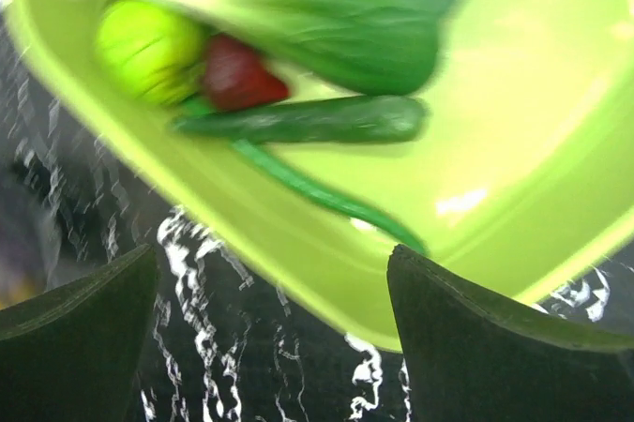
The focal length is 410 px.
The width across the cucumber at <363, 119> works out to 26 mm.
A ruler laid along the cucumber at <363, 119> would read about 158 mm.
From where the picture was taken, the thin green pepper stem at <327, 197> is about 283 mm away.
Going straight from the thin green pepper stem at <327, 197> to the cucumber at <363, 119> covers 61 mm.
